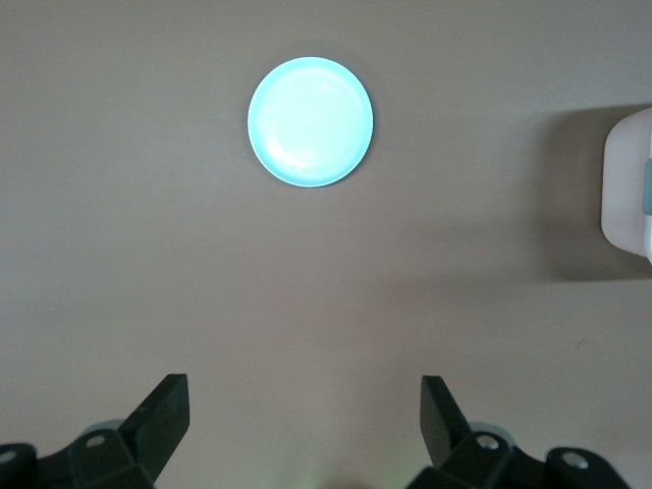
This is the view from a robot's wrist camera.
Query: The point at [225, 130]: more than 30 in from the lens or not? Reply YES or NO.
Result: NO
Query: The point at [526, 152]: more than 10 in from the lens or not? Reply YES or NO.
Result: YES
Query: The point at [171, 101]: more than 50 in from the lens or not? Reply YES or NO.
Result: NO
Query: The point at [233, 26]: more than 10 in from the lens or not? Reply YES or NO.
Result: YES
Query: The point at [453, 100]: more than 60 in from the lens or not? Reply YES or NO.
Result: NO
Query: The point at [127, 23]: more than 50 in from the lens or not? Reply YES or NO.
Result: NO
